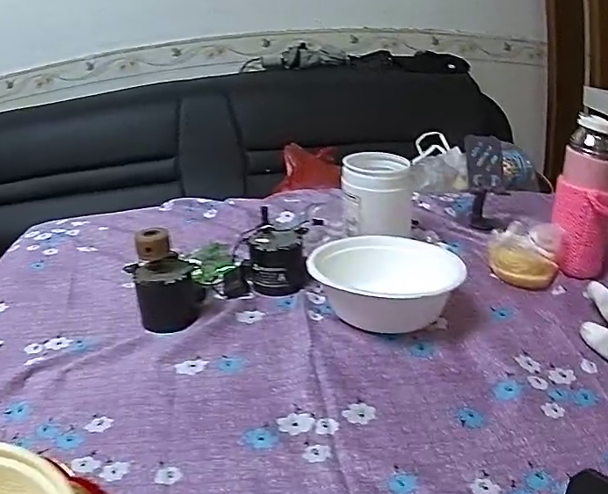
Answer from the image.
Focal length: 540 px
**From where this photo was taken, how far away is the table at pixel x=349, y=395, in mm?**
418 millimeters

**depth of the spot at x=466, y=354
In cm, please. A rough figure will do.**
47 centimeters

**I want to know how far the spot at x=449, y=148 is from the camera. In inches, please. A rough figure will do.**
64 inches

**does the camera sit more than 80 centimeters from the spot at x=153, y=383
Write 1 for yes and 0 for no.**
0

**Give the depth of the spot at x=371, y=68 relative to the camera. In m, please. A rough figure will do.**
1.70 meters

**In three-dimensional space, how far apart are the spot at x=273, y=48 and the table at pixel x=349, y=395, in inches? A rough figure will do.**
62 inches

